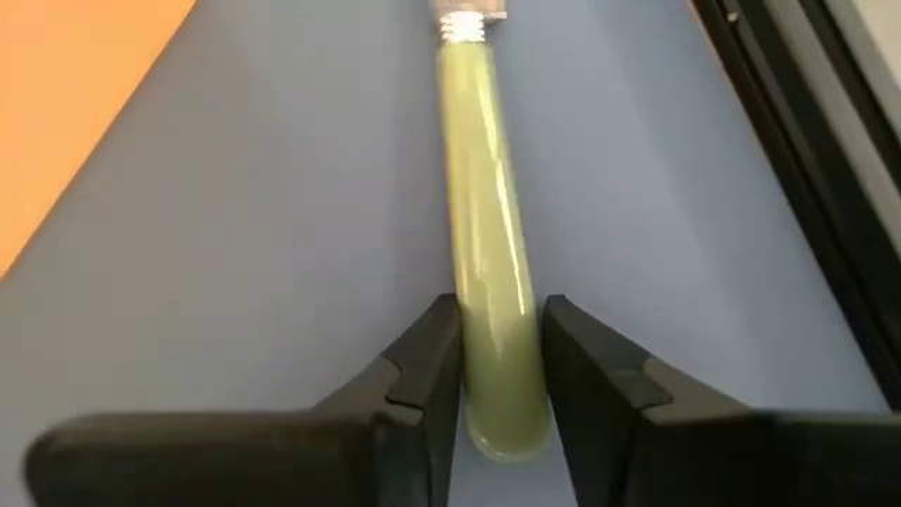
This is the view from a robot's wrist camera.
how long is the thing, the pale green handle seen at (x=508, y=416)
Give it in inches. 3.7
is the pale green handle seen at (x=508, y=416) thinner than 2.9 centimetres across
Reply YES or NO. YES
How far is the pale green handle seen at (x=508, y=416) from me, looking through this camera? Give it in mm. 91
